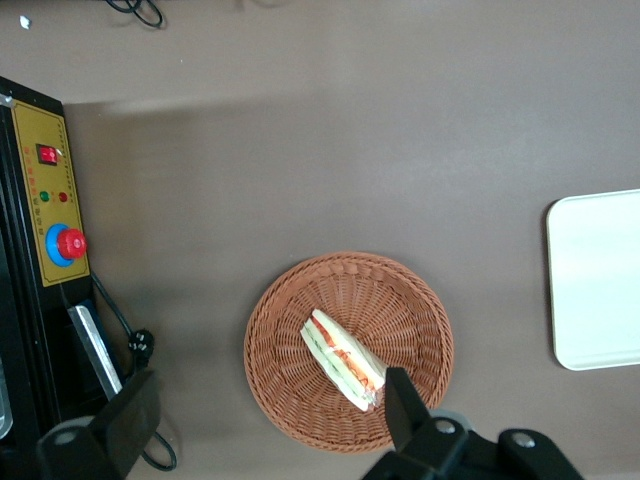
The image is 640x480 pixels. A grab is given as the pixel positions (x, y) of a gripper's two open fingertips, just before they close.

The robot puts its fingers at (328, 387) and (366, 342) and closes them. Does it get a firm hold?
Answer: Yes

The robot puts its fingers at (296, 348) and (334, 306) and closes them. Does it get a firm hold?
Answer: No

